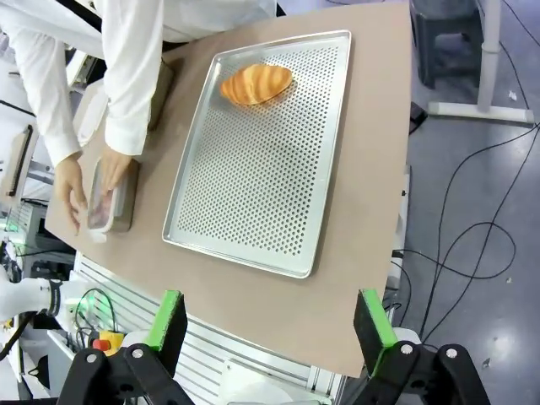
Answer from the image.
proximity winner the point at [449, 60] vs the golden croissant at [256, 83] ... the golden croissant at [256, 83]
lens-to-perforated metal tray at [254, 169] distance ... 49.1cm
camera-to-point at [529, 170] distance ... 92.1cm
